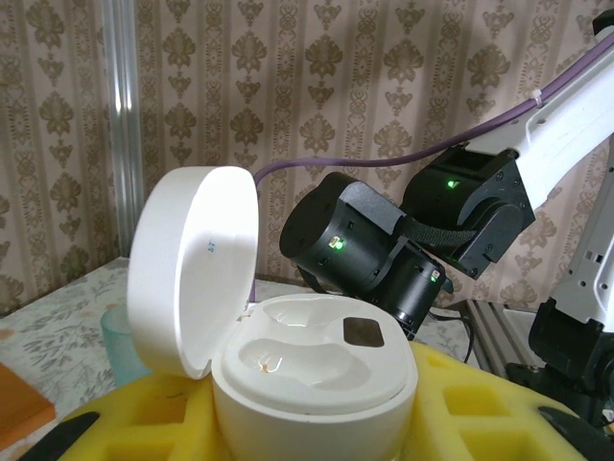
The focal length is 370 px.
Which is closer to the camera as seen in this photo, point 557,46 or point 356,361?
point 356,361

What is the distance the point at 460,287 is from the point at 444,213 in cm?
53.6

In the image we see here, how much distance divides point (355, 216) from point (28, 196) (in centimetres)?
59.8

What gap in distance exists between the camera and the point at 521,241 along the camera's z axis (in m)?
0.694

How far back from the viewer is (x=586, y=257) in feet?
1.241

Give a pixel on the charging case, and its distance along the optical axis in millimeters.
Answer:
(316,383), 63 millimeters

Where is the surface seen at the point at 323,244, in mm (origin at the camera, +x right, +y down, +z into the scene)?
(8, 8, 225)

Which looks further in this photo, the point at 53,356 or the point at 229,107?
the point at 229,107

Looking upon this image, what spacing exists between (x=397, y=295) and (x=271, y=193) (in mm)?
532

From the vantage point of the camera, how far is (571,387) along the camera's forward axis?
40.0 cm

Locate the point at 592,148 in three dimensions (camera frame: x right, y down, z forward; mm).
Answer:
(219, -64, 287)

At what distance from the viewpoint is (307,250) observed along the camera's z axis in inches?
8.91

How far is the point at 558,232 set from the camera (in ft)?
2.219

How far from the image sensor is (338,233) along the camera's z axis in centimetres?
22.7

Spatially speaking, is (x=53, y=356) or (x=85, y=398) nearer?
(x=85, y=398)

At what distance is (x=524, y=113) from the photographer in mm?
283

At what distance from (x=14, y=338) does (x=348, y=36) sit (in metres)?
0.698

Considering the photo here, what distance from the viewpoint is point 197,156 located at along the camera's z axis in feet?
2.517
